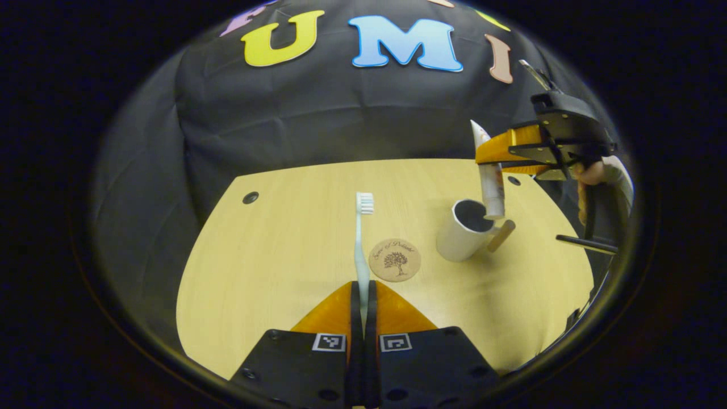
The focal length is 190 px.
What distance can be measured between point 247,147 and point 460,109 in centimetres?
87.2

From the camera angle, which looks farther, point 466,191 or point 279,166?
point 279,166

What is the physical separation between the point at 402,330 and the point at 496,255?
0.359 meters

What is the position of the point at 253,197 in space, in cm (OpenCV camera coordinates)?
(-33.1, -3.7, 48.1)

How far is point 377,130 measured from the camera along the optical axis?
1.993 feet

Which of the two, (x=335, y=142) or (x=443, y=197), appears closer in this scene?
(x=443, y=197)

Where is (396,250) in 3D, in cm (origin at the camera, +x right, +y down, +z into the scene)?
(6.6, 9.2, 33.6)

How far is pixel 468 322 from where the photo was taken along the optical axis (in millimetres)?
211

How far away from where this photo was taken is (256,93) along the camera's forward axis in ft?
1.485

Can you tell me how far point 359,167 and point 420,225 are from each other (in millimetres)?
299

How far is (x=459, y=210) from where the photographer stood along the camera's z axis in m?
0.299

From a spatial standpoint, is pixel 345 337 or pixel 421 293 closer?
pixel 345 337

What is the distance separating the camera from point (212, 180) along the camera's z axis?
65.0 cm

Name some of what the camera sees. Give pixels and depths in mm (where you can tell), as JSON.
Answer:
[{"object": "pale toothbrush", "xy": [360, 261], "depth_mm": 149}, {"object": "white toothpaste tube", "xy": [491, 187]}, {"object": "round cork coaster", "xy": [394, 261], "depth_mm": 321}, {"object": "wooden table", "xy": [272, 256], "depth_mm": 334}, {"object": "white cup", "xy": [463, 233], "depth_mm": 246}]

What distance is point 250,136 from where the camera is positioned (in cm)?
56.5

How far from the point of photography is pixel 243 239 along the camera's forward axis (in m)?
0.366

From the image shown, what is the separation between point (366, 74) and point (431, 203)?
0.537 meters

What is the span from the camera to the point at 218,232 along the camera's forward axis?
38.2 cm
